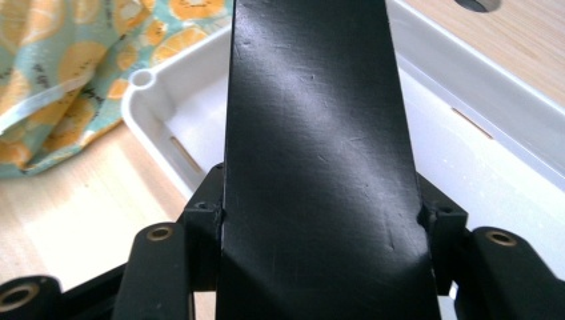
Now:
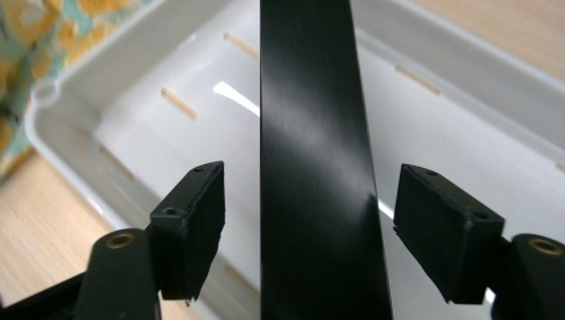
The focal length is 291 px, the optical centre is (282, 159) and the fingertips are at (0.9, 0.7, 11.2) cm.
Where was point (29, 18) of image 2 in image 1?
[127, 12]
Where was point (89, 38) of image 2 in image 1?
[179, 37]
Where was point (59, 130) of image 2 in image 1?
[143, 113]
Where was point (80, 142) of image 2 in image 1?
[155, 127]
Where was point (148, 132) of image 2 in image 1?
[216, 129]
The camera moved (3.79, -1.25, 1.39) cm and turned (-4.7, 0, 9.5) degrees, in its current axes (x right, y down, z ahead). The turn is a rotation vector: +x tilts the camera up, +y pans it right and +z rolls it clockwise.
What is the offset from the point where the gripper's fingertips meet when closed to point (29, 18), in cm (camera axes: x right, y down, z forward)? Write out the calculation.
Match in image 1: (127, 12)
Lens distortion: small
Without the rotation = (127, 12) rotated by (4.7, 0, -9.5) degrees = (95, 10)
Shift in x = 95 − 29 = 66 px
Pixels from centre = 95 − 282 = -187 px
Depth = (focal length × move right − pixels from centre × move ahead) / shift = (291 × 3.79 − (-187) × 1.39) / 66 = (1102.89 − (-259.93)) / 66 = 1362.82 / 66 = 20.6 cm
Right of the camera = (x − centre x) × depth / focal length = (29 − 282) × 20.6 / 291 = -17.9 cm
Down from the camera = (y − centre y) × depth / focal length = (18 − 159) × 20.6 / 291 = -10.0 cm
From the fingertips = (right, down, depth) − fingertips = (-17.9, -10.0, 20.6) − (0.9, 0.7, 11.2) = (-18.8, -10.7, 9.4) cm
Between the fingers? no
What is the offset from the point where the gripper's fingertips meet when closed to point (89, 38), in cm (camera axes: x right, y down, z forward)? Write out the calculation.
Match in image 1: (179, 37)
Lens distortion: small
Without the rotation = (179, 37) rotated by (4.7, 0, -9.5) degrees = (154, 28)
Shift in x = 154 − 89 = 65 px
Pixels from centre = 154 − 282 = -128 px
Depth = (focal length × move right − pixels from centre × move ahead) / shift = (291 × 3.79 − (-128) × 1.39) / 65 = (1102.89 − (-177.92)) / 65 = 1280.81 / 65 = 19.7 cm
Right of the camera ≈ -13.2 cm
Down from the camera ≈ -8.4 cm
From the fingertips = (right, down, depth) − fingertips = (-13.2, -8.4, 19.7) − (0.9, 0.7, 11.2) = (-14.1, -9.1, 8.5) cm
Between the fingers? no
